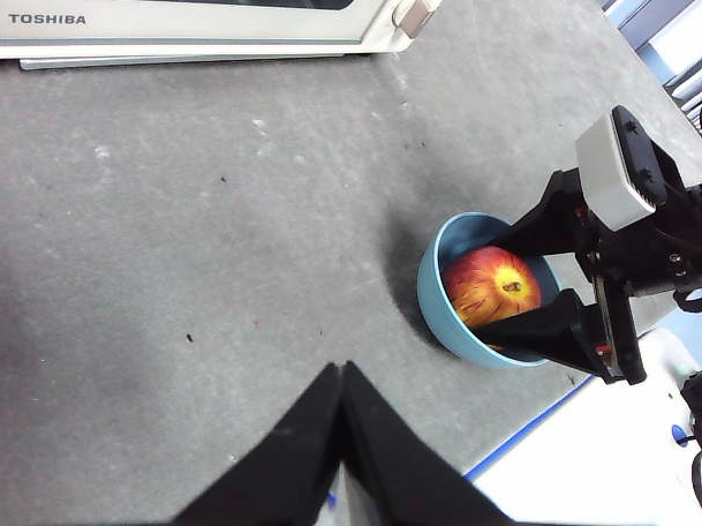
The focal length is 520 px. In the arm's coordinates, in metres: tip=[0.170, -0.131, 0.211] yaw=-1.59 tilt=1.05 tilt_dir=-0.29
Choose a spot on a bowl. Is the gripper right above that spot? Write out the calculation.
Bowl: at (431, 286)
Where the gripper would land: (182, 517)
Offset right in the image ≈ 0.133 m
Offset up in the image ≈ 0.143 m
Image right, in the arm's axes = (cos(yaw), sin(yaw)) = (cos(-1.59), sin(-1.59)) = (-0.019, -1.000)
Image up, in the arm's axes = (-sin(yaw), cos(yaw)) = (1.000, -0.019)
Move = offset right × image right + offset up × image up = 0.133 × (-0.019, -1.000) + 0.143 × (1.000, -0.019) = (0.140, -0.136) m
Target = tip + move = (0.170, -0.131) + (0.140, -0.136) = (0.310, -0.267) m
Distance to move = √(0.140² + (-0.136)²) = 0.195 m
Lined up (within 0.02 m)? 0.195 ≥ 0.02, so no
